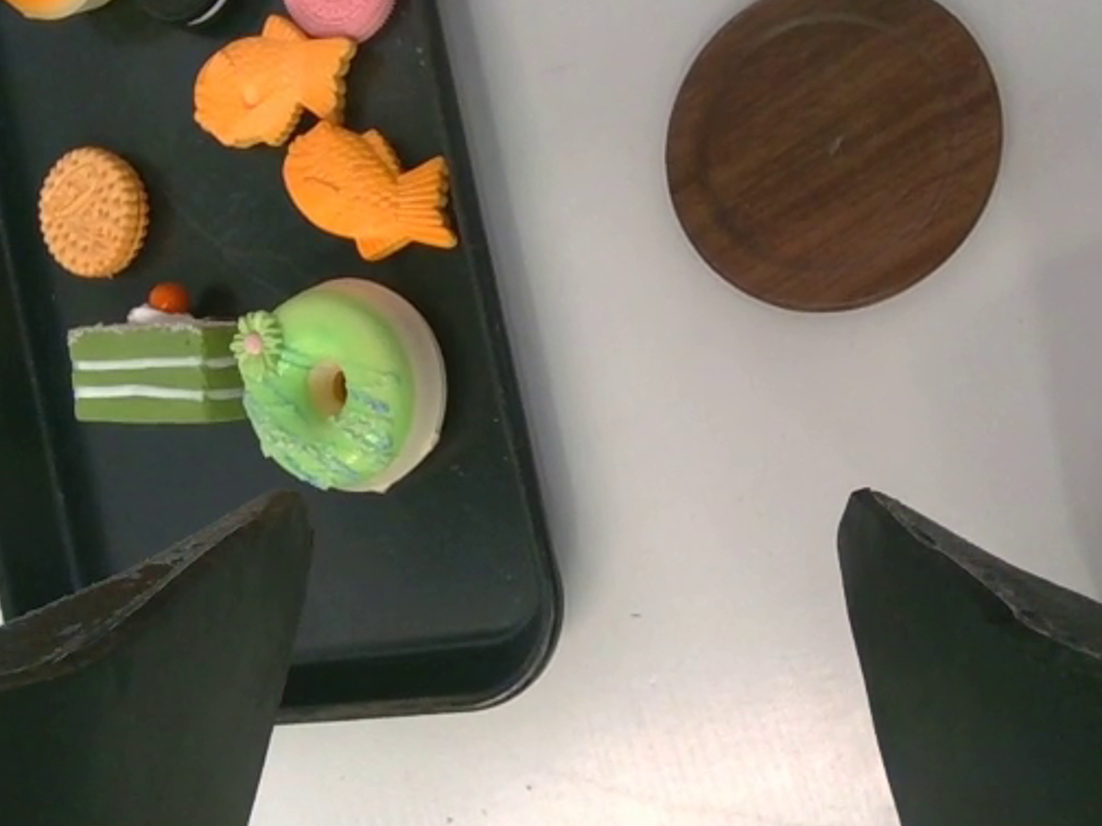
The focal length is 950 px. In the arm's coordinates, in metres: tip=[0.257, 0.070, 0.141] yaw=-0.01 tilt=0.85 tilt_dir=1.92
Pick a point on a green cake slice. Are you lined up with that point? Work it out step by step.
Green cake slice: pixel (156, 376)
Going straight down, the gripper lands at: (752, 411)
Error right in the image ≈ -0.196 m
Error up in the image ≈ 0.006 m
Image right, in the arm's axes = (cos(yaw), sin(yaw)) = (cos(-0.01), sin(-0.01)) = (1.000, -0.010)
Image up, in the arm's axes = (-sin(yaw), cos(yaw)) = (0.010, 1.000)
Move = error right · image right + error up · image up = -0.196 · (1.000, -0.010) + 0.006 · (0.010, 1.000) = (-0.196, 0.008) m
Target = tip + move = (0.257, 0.070) + (-0.196, 0.008) = (0.061, 0.078) m
Length of the move = √((-0.196)² + 0.008²) = 0.196 m
Lined up (within 0.02 m)? 0.196 ≥ 0.02, so no
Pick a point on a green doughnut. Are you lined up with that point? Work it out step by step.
Green doughnut: pixel (335, 355)
Going straight down, the gripper lands at: (752, 411)
Error right in the image ≈ -0.122 m
Error up in the image ≈ 0.016 m
Image right, in the arm's axes = (cos(yaw), sin(yaw)) = (cos(-0.01), sin(-0.01)) = (1.000, -0.010)
Image up, in the arm's axes = (-sin(yaw), cos(yaw)) = (0.010, 1.000)
Move = error right · image right + error up · image up = -0.122 · (1.000, -0.010) + 0.016 · (0.010, 1.000) = (-0.122, 0.017) m
Target = tip + move = (0.257, 0.070) + (-0.122, 0.017) = (0.135, 0.087) m
Length of the move = √((-0.122)² + 0.017²) = 0.123 m
Lined up (within 0.02 m)? 0.123 ≥ 0.02, so no
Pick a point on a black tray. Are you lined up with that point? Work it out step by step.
Black tray: pixel (431, 602)
Going straight down, the gripper lands at: (752, 411)
Error right in the image ≈ -0.107 m
Error up in the image ≈ -0.070 m
Image right, in the arm's axes = (cos(yaw), sin(yaw)) = (cos(-0.01), sin(-0.01)) = (1.000, -0.010)
Image up, in the arm's axes = (-sin(yaw), cos(yaw)) = (0.010, 1.000)
Move = error right · image right + error up · image up = -0.107 · (1.000, -0.010) + (-0.070) · (0.010, 1.000) = (-0.108, -0.069) m
Target = tip + move = (0.257, 0.070) + (-0.108, -0.069) = (0.149, 0.001) m
Length of the move = √((-0.108)² + (-0.069)²) = 0.128 m
Lined up (within 0.02 m)? 0.128 ≥ 0.02, so no
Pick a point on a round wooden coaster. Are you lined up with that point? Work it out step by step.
Round wooden coaster: pixel (838, 105)
Going straight down, the gripper lands at: (752, 411)
Error right in the image ≈ 0.023 m
Error up in the image ≈ 0.084 m
Image right, in the arm's axes = (cos(yaw), sin(yaw)) = (cos(-0.01), sin(-0.01)) = (1.000, -0.010)
Image up, in the arm's axes = (-sin(yaw), cos(yaw)) = (0.010, 1.000)
Move = error right · image right + error up · image up = 0.023 · (1.000, -0.010) + 0.084 · (0.010, 1.000) = (0.024, 0.084) m
Target = tip + move = (0.257, 0.070) + (0.024, 0.084) = (0.281, 0.154) m
Length of the move = √(0.024² + 0.084²) = 0.087 m
Lined up (within 0.02 m)? 0.087 ≥ 0.02, so no
